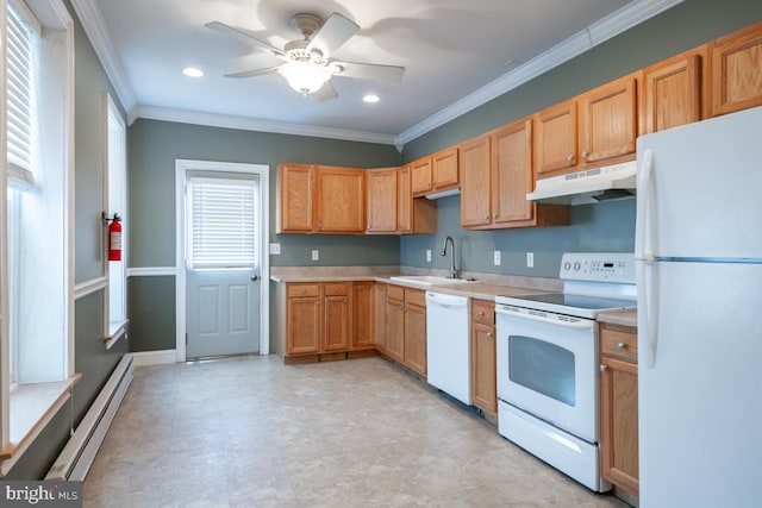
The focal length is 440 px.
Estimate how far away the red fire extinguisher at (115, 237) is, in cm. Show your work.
Endpoints: (115, 213), (115, 261)
Actual size ≈ 35.1 cm
Size in pixels = 261 − 213 = 48 px
Distance from the camera = focal length × actual size ÷ size in pixels = 440 × 35.1 ÷ 48 = 321.8 cm
